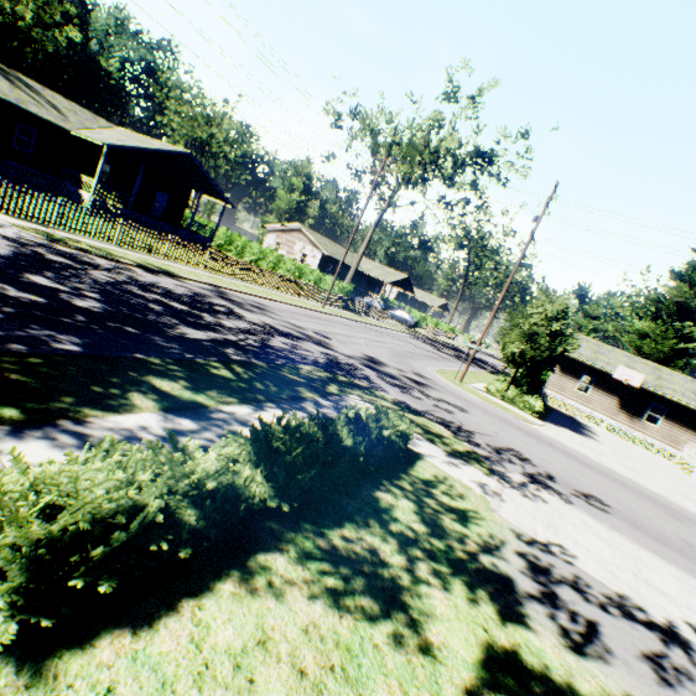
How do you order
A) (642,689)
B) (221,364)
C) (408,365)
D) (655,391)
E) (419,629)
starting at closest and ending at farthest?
(419,629) → (642,689) → (221,364) → (408,365) → (655,391)

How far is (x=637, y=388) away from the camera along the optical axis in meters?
30.4

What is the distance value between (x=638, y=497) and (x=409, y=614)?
14.3 meters

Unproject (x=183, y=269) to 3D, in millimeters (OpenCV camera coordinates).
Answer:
(-8189, -3944, 19891)

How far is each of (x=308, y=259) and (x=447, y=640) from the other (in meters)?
50.4

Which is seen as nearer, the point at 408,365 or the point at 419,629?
the point at 419,629

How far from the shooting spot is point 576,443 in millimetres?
19480

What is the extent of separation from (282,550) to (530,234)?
2175cm

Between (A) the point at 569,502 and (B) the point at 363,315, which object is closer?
(A) the point at 569,502

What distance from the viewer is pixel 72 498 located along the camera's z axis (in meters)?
3.18

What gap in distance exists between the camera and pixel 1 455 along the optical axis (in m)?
4.04

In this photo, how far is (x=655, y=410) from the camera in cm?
3763

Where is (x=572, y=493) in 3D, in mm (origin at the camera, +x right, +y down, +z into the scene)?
(6429, 4151, 11269)

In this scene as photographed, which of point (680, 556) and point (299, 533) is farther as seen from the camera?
point (680, 556)

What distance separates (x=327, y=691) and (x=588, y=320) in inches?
2980

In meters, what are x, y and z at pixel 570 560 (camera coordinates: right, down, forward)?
(4.08, 3.89, 7.25)

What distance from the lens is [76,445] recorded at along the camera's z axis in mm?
4617

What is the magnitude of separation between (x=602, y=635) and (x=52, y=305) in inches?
450

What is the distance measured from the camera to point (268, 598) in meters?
3.84

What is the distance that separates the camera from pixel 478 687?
3856 millimetres

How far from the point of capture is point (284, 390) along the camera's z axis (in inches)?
362

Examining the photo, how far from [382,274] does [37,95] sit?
137 feet

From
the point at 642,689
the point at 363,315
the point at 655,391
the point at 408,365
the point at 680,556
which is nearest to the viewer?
the point at 642,689
